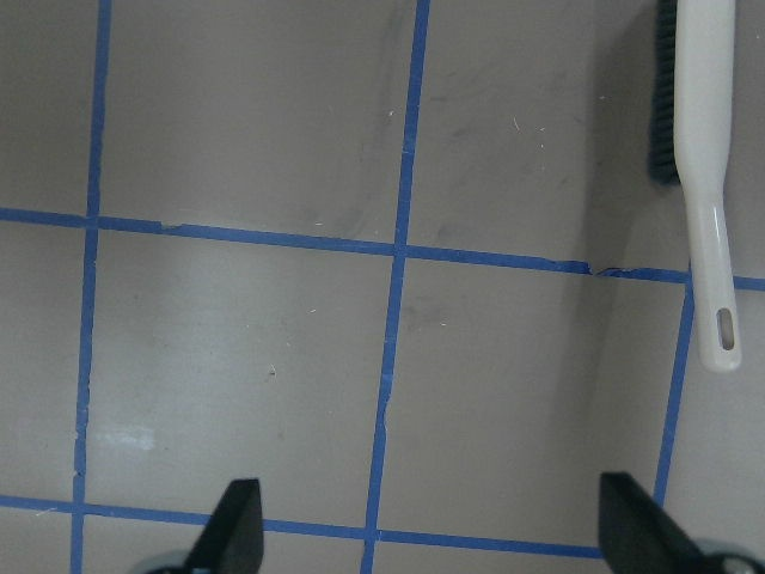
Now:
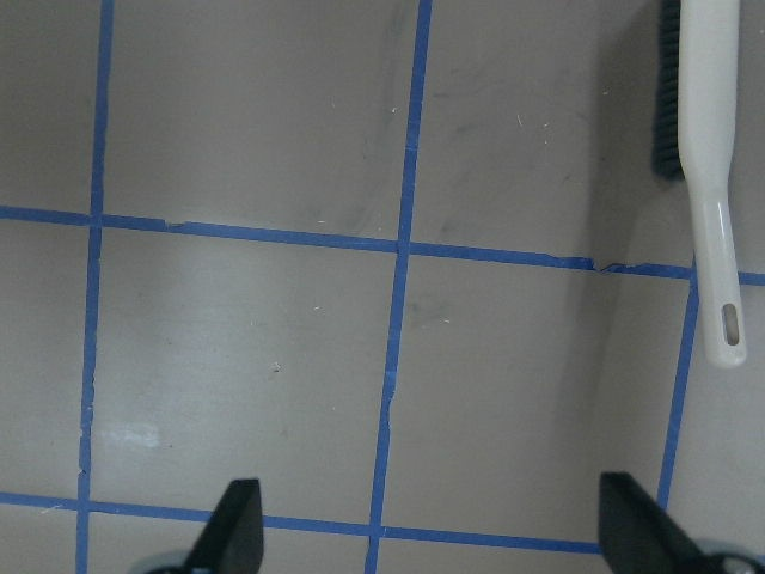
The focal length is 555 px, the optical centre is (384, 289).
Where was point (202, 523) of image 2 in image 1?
[198, 525]
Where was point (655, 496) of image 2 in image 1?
[653, 497]
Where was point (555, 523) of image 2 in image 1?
[551, 526]
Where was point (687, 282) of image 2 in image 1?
[683, 287]
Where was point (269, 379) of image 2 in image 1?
[265, 382]
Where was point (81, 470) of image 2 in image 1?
[77, 473]
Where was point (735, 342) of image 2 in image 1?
[730, 347]
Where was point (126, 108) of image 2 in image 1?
[123, 110]
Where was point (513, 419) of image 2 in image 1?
[509, 422]
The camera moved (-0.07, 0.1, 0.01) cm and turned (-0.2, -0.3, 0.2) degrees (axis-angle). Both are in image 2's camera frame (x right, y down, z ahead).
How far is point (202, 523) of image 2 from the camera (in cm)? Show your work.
In image 1: (198, 525)
Lens distortion: small
Corrected for the turn = (198, 525) rotated by (0.2, 0.3, -0.2) degrees = (202, 523)
Disparity in x = 202 - 202 = 0 px, too small to triangulate
Depth by eye ≈ 46.7 cm
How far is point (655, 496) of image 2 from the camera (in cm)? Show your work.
In image 1: (653, 497)
Lens distortion: small
Corrected for the turn = (653, 497) rotated by (0.2, 0.3, -0.2) degrees = (657, 494)
Disparity in x = 657 - 655 = 2 px, too small to triangulate
Depth by eye ≈ 46.7 cm
